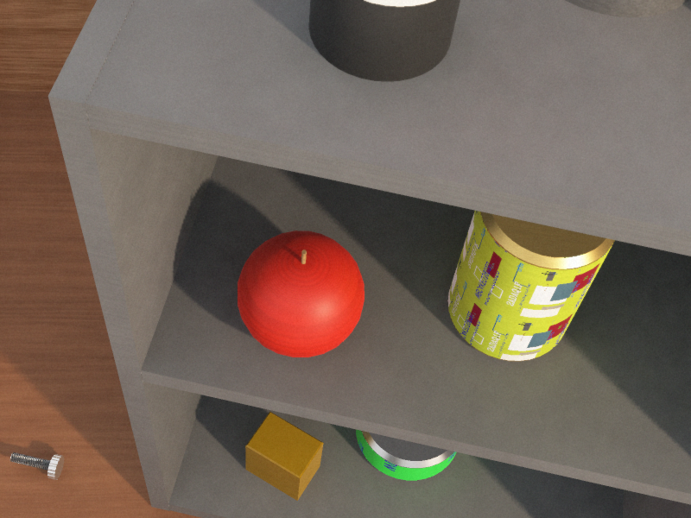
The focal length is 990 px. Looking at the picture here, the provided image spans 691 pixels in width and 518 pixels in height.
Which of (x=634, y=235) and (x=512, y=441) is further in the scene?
(x=512, y=441)

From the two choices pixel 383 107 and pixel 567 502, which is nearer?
pixel 383 107

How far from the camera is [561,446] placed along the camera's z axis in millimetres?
563

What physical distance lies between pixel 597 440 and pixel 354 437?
27.3cm

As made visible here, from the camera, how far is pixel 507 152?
1.256ft

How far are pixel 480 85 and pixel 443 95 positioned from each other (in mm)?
17

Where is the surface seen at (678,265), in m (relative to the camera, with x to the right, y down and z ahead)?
(0.215, 0.004, 0.639)

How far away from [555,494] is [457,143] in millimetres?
481

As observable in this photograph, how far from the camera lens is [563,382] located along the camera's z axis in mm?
586

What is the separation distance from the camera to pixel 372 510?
0.767m

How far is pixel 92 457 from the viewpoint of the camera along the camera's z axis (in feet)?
2.584

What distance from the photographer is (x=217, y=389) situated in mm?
569

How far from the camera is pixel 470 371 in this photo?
1.919 ft

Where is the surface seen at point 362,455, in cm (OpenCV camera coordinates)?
(1.3, 15.7, 79.1)

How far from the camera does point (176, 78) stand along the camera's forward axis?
0.390m

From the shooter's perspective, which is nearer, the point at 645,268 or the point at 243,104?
the point at 243,104

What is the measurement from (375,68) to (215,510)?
467 mm
